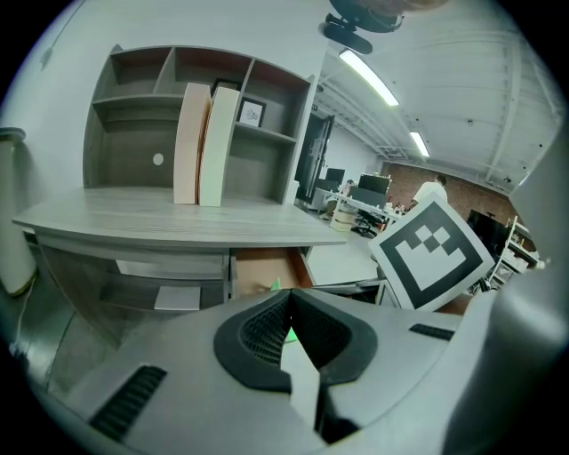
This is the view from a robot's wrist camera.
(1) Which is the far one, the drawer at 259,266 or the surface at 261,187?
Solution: surface at 261,187
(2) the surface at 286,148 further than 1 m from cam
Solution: No.
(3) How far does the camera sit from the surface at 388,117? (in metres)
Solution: 2.03
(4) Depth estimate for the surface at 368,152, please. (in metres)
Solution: 3.63
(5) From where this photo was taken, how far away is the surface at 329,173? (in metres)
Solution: 3.08
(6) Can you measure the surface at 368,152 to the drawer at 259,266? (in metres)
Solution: 4.95
